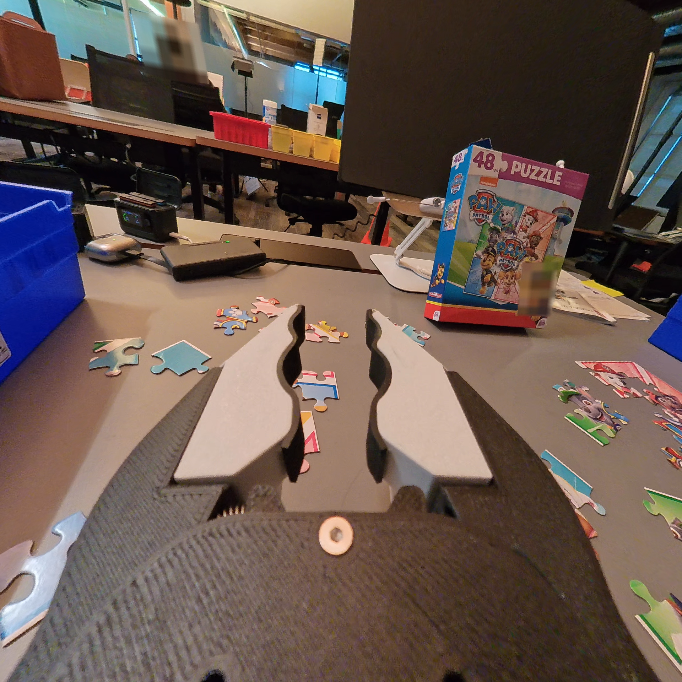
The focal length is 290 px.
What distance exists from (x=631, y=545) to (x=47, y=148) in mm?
4757

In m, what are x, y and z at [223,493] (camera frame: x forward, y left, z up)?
(0.060, 0.025, -0.032)

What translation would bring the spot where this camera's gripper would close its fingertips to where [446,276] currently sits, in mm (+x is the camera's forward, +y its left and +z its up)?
(220, -138, 69)

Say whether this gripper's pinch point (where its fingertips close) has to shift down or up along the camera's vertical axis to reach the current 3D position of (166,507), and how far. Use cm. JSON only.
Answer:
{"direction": "down", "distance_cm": 4.8}

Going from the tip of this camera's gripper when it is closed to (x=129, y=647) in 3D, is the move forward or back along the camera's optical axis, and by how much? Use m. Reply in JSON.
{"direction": "back", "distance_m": 0.114}

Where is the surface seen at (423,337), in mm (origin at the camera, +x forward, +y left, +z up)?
(370, -107, 4)

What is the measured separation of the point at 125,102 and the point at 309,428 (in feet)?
8.294

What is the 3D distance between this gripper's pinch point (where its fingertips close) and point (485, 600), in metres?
0.124

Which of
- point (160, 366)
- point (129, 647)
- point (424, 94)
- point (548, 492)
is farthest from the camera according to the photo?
point (424, 94)

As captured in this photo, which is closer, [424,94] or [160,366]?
[160,366]

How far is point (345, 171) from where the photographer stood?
369mm

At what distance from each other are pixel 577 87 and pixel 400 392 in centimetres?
58.9

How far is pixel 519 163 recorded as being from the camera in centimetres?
35.2

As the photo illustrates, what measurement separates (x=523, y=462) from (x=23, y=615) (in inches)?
8.10

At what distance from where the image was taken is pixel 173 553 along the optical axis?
0.048 meters

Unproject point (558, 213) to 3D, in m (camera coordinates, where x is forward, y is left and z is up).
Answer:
(0.382, -0.290, 0.170)

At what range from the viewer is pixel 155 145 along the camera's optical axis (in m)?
1.367

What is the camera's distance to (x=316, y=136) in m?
1.468

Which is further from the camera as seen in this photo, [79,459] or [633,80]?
[633,80]

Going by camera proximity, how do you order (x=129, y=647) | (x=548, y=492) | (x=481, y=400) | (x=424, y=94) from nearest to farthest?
(x=129, y=647) → (x=548, y=492) → (x=481, y=400) → (x=424, y=94)

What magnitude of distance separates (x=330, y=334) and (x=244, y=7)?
281.05 inches

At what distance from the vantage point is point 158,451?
0.224 ft

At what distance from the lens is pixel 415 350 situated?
10.4 centimetres

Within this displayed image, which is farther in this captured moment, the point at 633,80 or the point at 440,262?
the point at 633,80

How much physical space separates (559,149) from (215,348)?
552 millimetres

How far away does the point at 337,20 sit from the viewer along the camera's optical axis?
16.265 ft

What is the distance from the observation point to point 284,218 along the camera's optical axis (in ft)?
10.813
